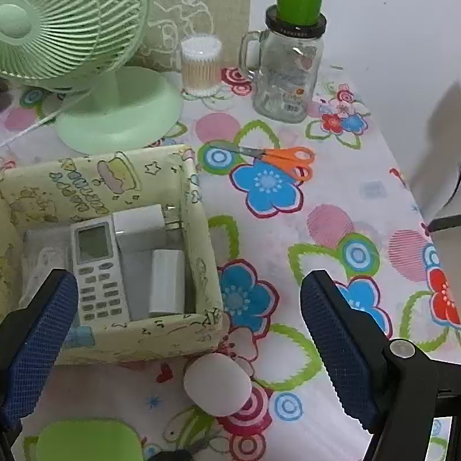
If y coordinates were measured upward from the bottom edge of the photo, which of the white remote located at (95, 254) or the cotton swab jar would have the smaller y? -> The white remote
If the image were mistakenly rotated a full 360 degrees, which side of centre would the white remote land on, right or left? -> Left
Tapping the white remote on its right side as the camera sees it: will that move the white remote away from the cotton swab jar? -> Yes
